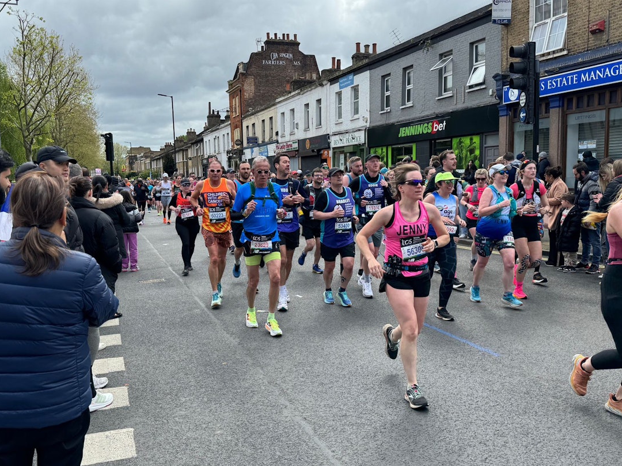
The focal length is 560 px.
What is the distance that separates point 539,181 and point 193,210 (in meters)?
5.27

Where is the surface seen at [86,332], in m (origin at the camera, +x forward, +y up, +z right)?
(2.31, -0.42, -0.95)

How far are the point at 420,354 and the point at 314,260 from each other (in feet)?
15.6

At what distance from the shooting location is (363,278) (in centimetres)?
828

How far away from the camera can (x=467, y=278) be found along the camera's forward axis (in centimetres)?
927

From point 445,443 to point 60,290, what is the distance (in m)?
2.62

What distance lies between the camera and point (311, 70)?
4966 cm

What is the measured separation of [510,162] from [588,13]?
7.02 metres

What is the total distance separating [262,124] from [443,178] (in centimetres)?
3891

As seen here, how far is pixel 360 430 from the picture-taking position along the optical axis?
3801 mm

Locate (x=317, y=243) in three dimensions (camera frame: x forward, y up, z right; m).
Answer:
(9.96, -0.18, 0.10)

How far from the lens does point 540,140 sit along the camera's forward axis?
59.8 feet

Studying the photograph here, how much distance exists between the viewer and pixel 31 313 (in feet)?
6.72

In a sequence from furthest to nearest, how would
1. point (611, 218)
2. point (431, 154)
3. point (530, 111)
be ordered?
point (431, 154)
point (530, 111)
point (611, 218)

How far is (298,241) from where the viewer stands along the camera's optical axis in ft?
27.1

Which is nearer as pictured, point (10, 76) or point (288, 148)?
point (10, 76)

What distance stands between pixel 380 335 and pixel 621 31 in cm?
1306

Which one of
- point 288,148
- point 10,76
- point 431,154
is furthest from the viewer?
point 288,148

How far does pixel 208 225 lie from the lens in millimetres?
7735

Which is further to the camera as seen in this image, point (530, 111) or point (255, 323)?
point (530, 111)

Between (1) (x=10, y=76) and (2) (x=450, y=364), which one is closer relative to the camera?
(2) (x=450, y=364)

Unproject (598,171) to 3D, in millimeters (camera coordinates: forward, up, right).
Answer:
(9588, 1026, 4801)

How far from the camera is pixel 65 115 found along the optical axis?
3421 centimetres
